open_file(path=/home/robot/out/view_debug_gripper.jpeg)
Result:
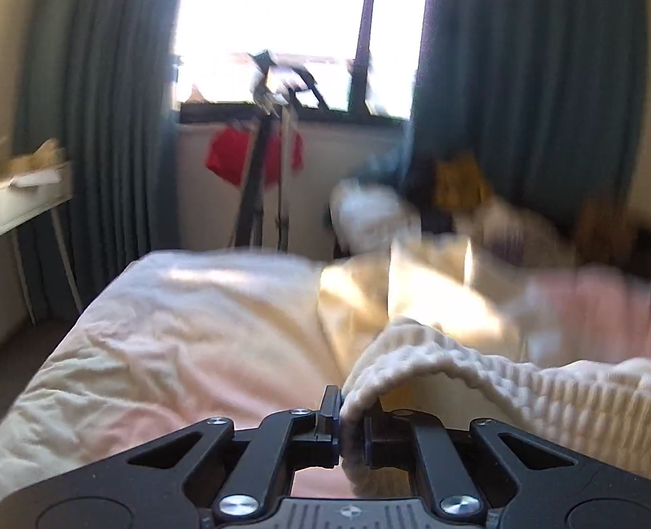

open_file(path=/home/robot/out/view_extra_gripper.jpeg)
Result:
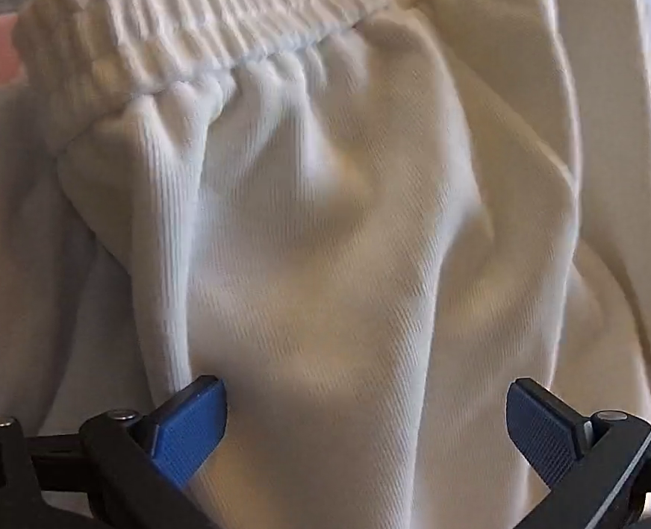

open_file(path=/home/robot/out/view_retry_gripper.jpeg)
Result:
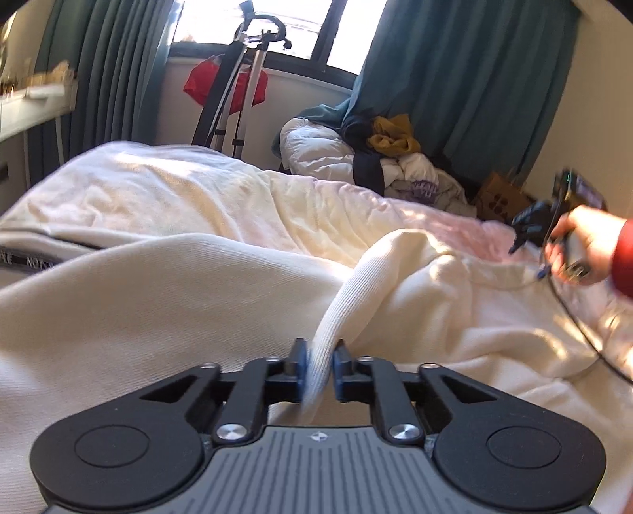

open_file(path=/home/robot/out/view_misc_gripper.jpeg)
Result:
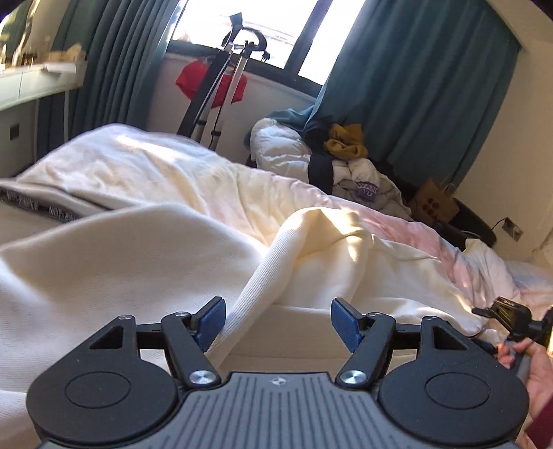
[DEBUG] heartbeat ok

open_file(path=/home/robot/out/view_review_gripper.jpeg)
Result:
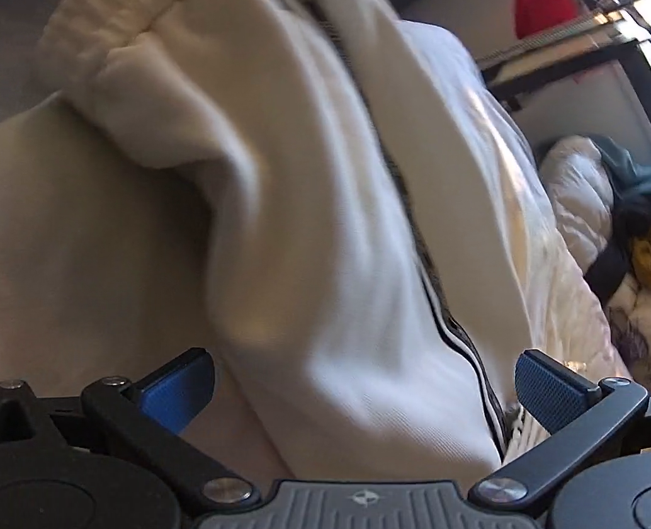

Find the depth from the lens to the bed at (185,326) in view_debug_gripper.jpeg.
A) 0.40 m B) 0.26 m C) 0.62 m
A
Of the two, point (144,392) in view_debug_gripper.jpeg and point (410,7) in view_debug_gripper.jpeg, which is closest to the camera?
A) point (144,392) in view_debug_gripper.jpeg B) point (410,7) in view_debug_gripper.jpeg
A
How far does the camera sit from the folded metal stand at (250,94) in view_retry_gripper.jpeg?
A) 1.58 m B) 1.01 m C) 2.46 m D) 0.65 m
B
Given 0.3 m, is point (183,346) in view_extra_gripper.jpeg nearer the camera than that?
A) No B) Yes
B
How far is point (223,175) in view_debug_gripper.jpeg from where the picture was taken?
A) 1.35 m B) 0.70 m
A
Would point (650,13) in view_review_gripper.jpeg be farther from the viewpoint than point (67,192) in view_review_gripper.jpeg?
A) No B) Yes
B
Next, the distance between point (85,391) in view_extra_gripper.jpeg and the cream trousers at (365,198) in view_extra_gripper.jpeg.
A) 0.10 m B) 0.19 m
A
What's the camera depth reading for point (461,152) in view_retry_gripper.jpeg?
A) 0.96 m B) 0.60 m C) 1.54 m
C
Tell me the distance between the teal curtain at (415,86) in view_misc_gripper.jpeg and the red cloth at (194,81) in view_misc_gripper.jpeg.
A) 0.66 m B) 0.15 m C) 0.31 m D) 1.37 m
D
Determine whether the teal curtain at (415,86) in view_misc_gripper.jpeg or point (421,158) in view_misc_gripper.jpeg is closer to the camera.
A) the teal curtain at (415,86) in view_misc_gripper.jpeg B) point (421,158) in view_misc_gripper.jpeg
A
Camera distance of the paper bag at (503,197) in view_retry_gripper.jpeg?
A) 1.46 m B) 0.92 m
A
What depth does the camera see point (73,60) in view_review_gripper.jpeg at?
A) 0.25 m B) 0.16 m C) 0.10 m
B
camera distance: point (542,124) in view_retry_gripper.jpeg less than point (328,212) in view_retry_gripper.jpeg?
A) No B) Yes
A
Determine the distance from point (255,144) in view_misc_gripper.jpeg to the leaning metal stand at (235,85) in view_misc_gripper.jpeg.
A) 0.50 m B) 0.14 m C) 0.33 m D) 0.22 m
C
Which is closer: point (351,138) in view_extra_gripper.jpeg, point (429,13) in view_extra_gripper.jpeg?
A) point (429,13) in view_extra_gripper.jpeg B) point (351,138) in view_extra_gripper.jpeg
B
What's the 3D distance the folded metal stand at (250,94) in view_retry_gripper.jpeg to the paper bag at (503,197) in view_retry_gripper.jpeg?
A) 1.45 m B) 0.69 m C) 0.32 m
A
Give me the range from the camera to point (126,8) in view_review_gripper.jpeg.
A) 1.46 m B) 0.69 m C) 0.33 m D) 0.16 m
D
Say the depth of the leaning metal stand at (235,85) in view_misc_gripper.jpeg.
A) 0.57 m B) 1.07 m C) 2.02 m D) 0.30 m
B
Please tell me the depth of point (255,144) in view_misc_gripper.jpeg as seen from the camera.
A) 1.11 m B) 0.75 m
A
